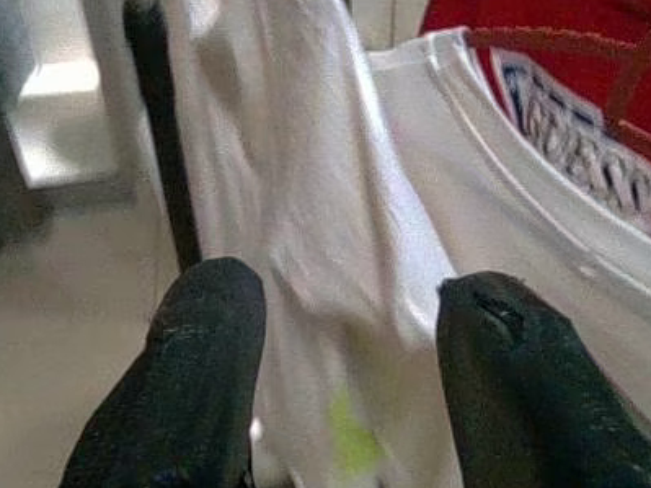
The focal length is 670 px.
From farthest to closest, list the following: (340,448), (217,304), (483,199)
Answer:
(340,448)
(483,199)
(217,304)

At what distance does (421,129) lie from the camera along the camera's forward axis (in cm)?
38.7

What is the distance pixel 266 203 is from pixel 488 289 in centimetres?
39.9

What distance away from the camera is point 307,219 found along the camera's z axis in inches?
18.15

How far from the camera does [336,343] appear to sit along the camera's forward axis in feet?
1.694

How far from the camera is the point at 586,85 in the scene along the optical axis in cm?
53.1

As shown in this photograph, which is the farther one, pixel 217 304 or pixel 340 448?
pixel 340 448

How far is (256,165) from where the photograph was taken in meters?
0.476

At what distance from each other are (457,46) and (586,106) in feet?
0.724

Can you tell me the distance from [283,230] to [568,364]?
41.9 cm

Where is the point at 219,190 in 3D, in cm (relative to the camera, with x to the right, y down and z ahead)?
(-8.1, -4.1, 50.9)

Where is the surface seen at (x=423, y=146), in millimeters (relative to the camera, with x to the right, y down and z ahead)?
(57, -57, 392)

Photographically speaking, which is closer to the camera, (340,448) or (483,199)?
(483,199)

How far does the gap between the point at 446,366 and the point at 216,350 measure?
1.42 inches

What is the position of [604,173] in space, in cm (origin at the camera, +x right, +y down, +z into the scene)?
(22.6, -5.7, 54.9)

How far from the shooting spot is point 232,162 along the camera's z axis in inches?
19.25

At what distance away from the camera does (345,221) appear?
1.420 ft

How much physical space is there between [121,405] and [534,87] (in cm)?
55.2

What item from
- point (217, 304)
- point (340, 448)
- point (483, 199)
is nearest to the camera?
point (217, 304)

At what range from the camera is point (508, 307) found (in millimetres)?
86

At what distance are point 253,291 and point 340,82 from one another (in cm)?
30.6

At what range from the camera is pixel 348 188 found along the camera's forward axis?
421 mm
